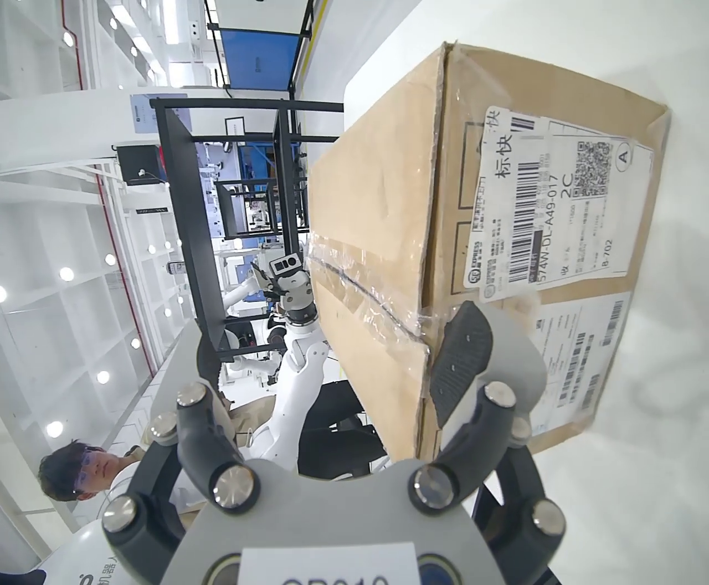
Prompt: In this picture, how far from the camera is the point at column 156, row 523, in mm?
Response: about 56 millimeters

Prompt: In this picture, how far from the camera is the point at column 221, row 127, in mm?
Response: about 2944 millimeters

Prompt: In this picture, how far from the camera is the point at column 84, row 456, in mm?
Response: about 801 millimeters

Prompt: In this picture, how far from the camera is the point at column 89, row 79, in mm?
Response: about 3455 millimeters

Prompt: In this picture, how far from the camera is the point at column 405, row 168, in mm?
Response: about 131 millimeters

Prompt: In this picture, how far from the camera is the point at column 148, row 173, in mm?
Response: about 2856 millimeters

